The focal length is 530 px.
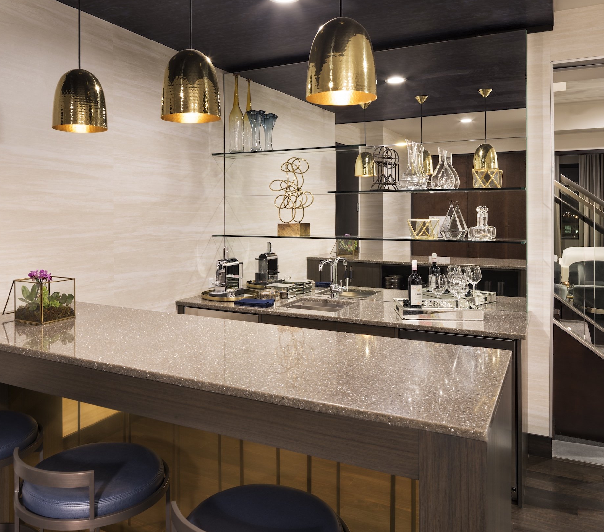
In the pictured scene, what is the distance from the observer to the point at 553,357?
312 cm

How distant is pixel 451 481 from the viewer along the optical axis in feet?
3.56

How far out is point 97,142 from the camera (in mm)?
2682

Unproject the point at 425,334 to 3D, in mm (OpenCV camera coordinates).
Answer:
(611, 339, 2616)

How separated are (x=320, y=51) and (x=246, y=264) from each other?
2.45 meters

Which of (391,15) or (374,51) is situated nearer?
(391,15)

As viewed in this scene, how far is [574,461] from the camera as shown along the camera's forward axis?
2992 millimetres

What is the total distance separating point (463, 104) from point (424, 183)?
0.49 metres

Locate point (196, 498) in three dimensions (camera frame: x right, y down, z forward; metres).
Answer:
(-0.37, 0.82, 1.81)

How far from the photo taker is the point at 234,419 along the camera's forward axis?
1.34 metres

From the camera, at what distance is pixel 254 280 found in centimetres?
370

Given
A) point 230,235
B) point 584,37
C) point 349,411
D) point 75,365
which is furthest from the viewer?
point 230,235

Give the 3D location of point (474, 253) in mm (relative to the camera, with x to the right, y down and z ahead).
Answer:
(979, -68, 3032)

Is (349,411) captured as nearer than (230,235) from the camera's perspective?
Yes

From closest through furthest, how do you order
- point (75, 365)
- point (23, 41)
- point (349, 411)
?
point (349, 411), point (75, 365), point (23, 41)

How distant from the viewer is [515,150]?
2.96m

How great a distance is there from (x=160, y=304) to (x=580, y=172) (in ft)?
8.44

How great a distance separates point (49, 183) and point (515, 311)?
8.10 feet

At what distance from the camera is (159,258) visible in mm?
3141

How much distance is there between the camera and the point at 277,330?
6.66ft

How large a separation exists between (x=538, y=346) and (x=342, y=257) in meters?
1.28

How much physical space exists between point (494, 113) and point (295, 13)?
1233mm

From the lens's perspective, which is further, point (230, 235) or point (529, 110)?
point (230, 235)
